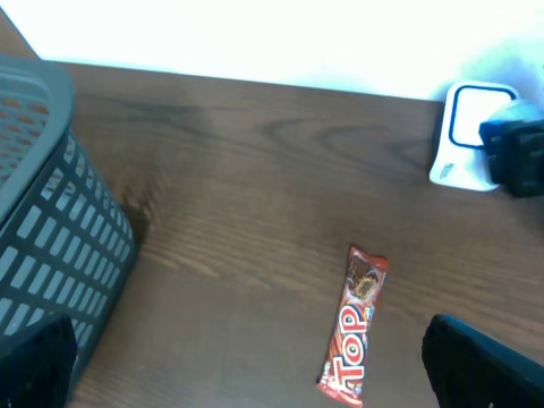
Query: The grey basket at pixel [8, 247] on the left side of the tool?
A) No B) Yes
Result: B)
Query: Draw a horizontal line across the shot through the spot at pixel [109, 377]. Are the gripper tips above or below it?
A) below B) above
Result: B)
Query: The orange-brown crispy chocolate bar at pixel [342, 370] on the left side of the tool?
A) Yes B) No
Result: B)
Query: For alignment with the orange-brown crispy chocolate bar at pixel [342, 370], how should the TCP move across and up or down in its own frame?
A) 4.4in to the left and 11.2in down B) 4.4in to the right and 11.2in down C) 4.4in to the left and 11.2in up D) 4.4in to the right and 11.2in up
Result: B)
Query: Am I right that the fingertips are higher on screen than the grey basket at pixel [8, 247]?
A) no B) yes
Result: A)
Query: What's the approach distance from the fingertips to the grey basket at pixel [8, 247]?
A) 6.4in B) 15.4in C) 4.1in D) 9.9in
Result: A)
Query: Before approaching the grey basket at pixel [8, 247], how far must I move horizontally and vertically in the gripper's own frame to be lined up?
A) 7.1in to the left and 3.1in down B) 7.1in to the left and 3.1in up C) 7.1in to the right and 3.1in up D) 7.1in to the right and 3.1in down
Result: A)
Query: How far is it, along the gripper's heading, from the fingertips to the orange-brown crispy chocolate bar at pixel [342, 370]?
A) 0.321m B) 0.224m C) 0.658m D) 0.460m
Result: B)
